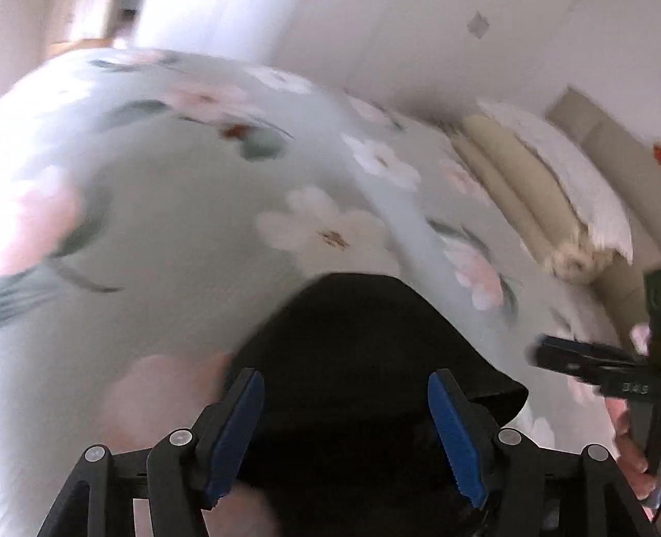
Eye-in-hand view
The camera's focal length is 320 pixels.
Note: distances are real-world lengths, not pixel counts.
the spot at (536, 250)–the spot at (217, 418) distance: 95 cm
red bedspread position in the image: red bedspread not found
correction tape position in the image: not in view
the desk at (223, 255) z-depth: not in the image
